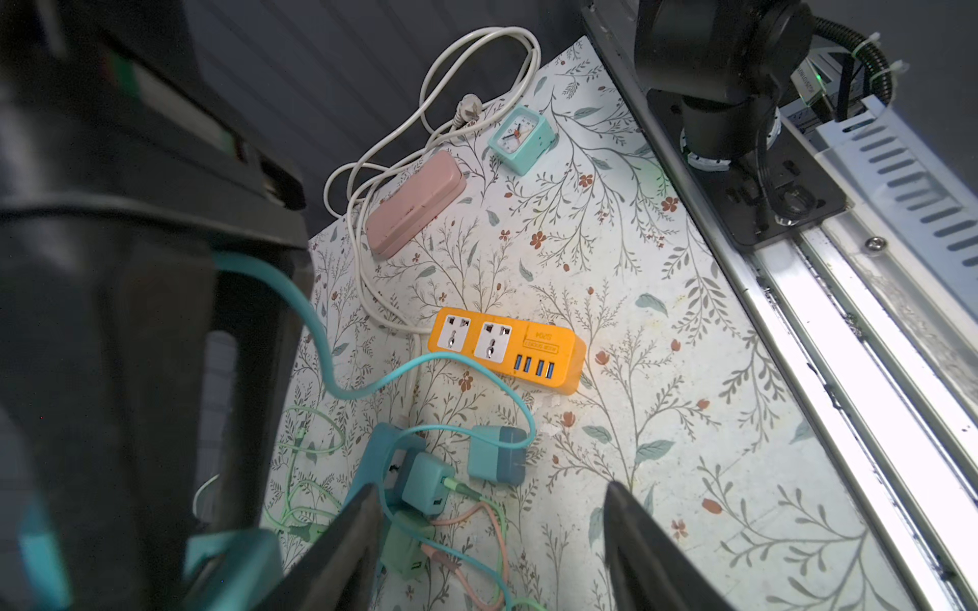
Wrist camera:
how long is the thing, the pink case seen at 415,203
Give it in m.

I'd say 0.165 m.

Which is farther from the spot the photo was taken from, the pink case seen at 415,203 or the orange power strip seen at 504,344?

That would be the pink case.

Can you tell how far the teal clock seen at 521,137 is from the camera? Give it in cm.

The depth is 40.9 cm.

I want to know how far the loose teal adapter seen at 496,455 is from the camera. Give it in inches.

About 11.2 in.

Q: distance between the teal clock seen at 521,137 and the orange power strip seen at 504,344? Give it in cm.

Estimated: 24.2 cm.

